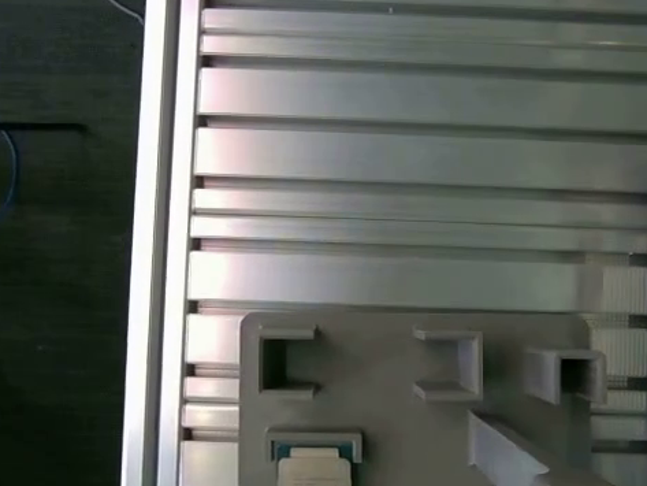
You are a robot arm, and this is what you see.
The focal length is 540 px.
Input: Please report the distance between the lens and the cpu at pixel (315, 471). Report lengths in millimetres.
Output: It's about 307 millimetres away.
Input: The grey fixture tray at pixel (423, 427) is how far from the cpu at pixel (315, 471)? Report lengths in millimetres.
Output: My estimate is 71 millimetres.
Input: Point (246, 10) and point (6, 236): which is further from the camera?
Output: Point (6, 236) is the farther one.
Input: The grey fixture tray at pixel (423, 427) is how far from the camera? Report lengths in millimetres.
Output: Somewhere near 323 millimetres.
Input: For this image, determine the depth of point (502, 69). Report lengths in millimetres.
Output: Estimated at 355 millimetres.
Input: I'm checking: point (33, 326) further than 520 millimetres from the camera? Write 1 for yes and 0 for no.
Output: 1
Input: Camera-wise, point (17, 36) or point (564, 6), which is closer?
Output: The nearer one is point (564, 6).
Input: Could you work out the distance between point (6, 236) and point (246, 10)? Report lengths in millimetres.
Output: About 1095 millimetres apart.
